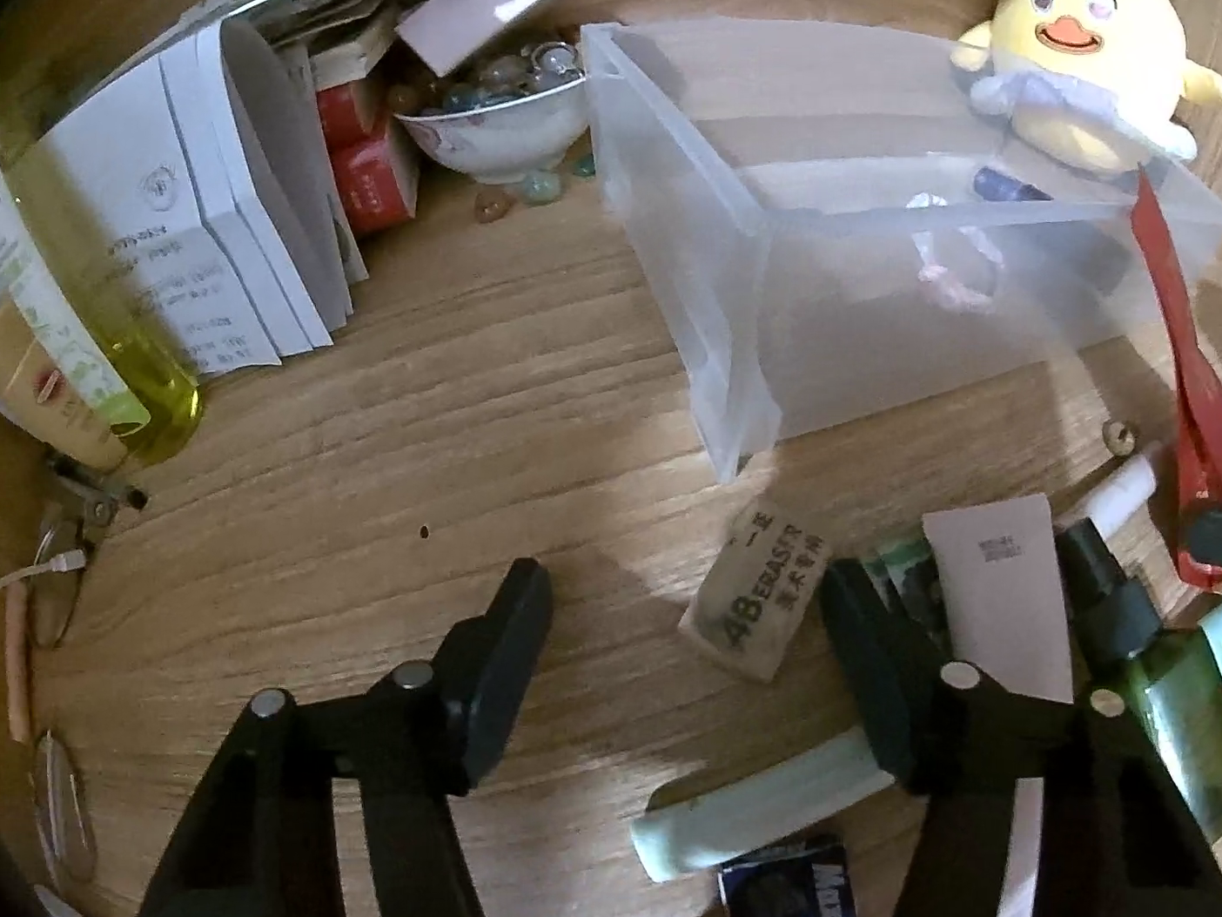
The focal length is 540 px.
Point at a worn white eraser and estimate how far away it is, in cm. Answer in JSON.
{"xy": [743, 616], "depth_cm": 11.3}
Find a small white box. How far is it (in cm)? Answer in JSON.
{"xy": [434, 42], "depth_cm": 16.0}
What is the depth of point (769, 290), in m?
0.089
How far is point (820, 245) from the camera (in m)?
0.083
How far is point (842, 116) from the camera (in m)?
0.226
